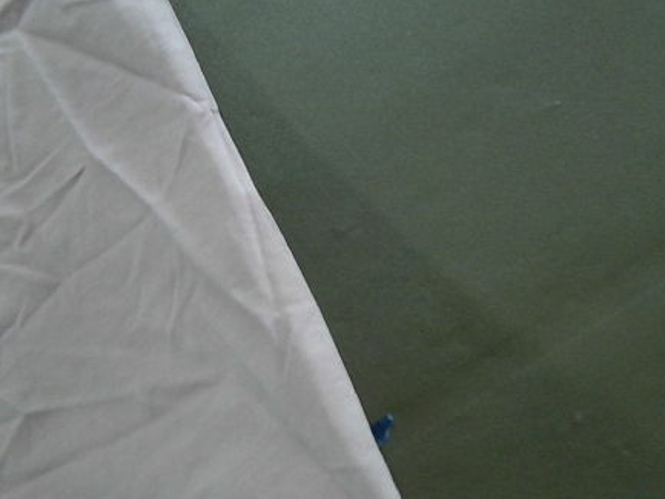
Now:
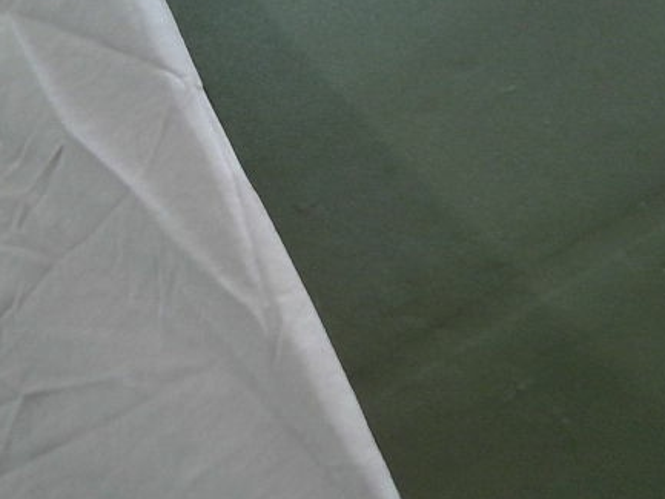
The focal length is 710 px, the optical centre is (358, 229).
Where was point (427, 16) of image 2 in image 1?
[466, 28]
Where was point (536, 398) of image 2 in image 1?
[594, 430]
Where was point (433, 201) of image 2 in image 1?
[478, 223]
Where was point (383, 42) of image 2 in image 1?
[419, 55]
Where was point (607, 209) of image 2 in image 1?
[662, 228]
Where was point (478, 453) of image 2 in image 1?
[533, 491]
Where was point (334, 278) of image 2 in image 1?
[374, 306]
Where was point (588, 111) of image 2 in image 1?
[639, 125]
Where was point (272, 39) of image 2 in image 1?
[302, 54]
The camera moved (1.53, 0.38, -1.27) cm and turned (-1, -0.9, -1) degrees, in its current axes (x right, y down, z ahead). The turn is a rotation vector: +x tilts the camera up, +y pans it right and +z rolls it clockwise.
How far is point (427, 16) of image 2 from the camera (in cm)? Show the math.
In image 1: (466, 28)
Lens distortion: small
With the camera's turn undone = (466, 28) rotated by (1, 0.9, 1) degrees = (482, 16)
Parallax in x = 482 - 427 = 55 px
Pixels from centre = 482 - 358 = 124 px
Depth = (focal length × move right - pixels from centre × move ahead) / parallax = (710 × 1.53 - 124 × (-1.27)) / 55 = (1086.3 - (-157.48)) / 55 = 1243.78 / 55 = 22.6 cm
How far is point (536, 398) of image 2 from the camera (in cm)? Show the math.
In image 1: (594, 430)
Lens distortion: small
With the camera's turn undone = (594, 430) rotated by (1, 0.9, 1) degrees = (602, 422)
Parallax in x = 602 - 536 = 66 px
Pixels from centre = 602 - 358 = 244 px
Depth = (focal length × move right - pixels from centre × move ahead) / parallax = (710 × 1.53 - 244 × (-1.27)) / 66 = (1086.3 - (-309.88)) / 66 = 1396.18 / 66 = 21.2 cm
